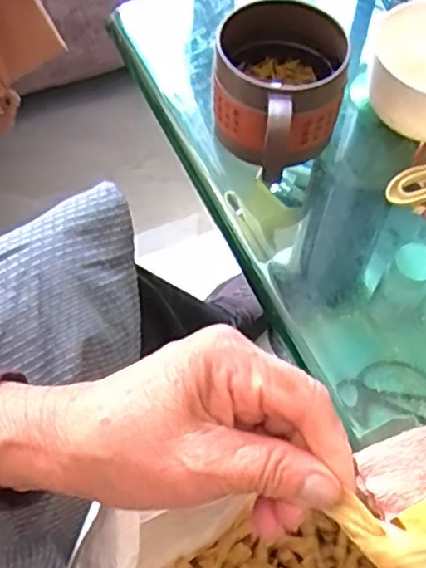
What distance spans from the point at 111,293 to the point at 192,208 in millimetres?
600

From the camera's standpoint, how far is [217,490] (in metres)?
0.236

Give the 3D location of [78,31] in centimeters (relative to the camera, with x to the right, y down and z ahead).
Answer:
(-20.1, -37.7, 103.2)

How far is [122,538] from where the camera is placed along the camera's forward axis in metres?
0.516

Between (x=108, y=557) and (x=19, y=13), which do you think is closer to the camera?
(x=108, y=557)

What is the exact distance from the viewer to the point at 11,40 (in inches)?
30.53

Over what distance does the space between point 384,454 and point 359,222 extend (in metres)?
0.408

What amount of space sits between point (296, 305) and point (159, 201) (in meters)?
0.362

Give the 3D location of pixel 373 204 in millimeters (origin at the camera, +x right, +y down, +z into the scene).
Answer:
(177, -87, 732)

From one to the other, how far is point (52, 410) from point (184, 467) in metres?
0.055

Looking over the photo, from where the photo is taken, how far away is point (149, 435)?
0.233 meters

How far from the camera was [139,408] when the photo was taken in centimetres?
23.8

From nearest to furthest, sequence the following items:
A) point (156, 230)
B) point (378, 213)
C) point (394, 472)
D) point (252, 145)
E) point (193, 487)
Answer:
1. point (193, 487)
2. point (394, 472)
3. point (252, 145)
4. point (378, 213)
5. point (156, 230)

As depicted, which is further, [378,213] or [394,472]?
[378,213]

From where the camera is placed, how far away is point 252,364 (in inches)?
9.59

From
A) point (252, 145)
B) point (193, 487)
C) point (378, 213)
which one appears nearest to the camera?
point (193, 487)

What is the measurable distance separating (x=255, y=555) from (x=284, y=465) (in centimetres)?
48.5

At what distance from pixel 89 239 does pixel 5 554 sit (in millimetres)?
220

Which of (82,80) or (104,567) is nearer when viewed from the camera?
(104,567)

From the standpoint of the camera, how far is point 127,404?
240 millimetres

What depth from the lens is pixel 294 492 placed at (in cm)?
24.3

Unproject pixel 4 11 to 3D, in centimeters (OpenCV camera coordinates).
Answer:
(-22.8, -29.7, 75.7)

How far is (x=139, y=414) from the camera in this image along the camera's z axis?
23.7 cm
